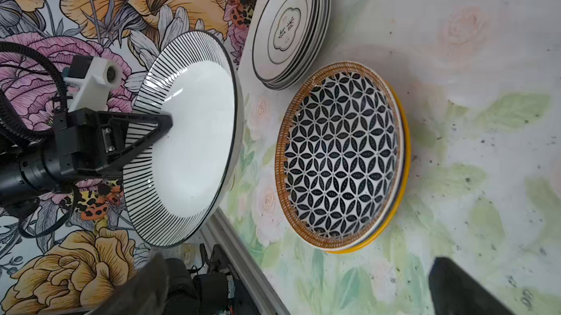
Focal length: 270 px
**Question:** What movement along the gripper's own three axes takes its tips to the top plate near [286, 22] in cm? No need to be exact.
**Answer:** 2 centimetres to the left, 2 centimetres up, 43 centimetres forward.

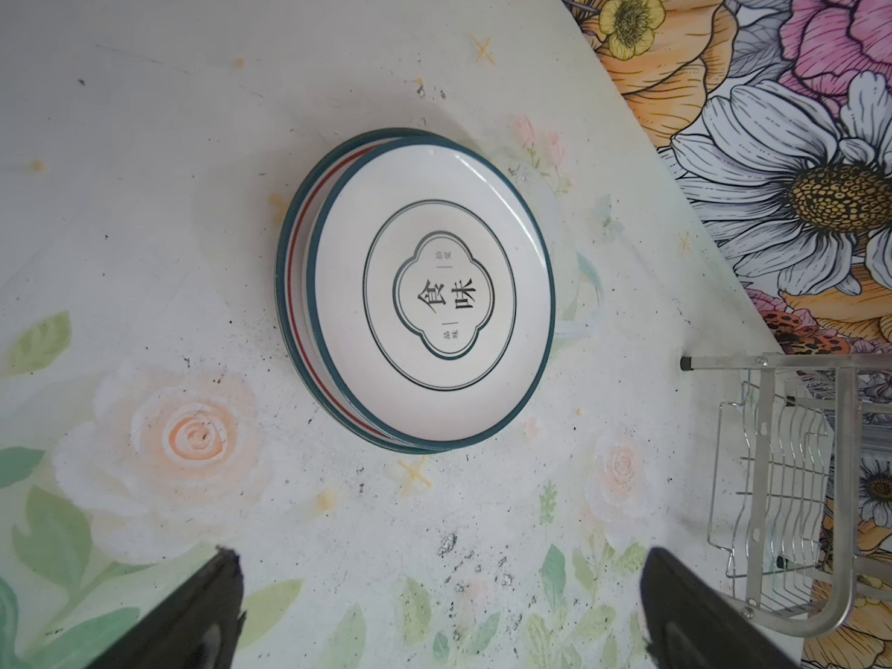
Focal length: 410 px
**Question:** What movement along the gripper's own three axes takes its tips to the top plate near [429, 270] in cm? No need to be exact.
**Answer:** 1 centimetre to the left, 1 centimetre up, 19 centimetres forward.

